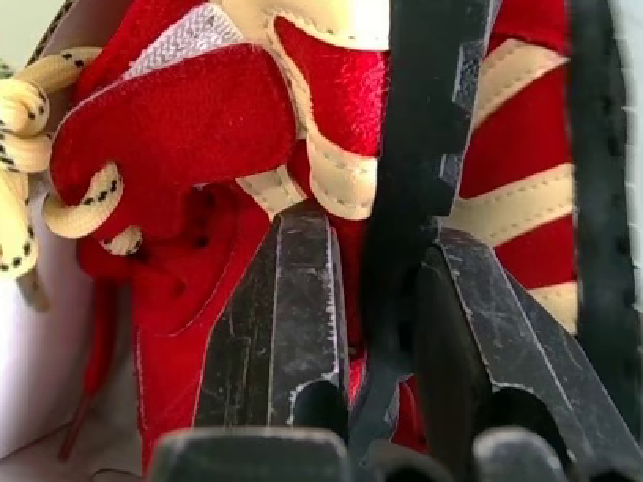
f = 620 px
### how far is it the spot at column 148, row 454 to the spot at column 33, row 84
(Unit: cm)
9.5 cm

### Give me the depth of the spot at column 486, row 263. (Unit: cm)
8.3 cm

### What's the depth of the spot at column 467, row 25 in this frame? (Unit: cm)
7.1 cm

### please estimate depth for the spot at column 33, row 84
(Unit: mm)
100 mm

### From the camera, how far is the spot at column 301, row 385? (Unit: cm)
6.2 cm

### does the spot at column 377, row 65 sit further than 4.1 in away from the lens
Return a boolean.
False

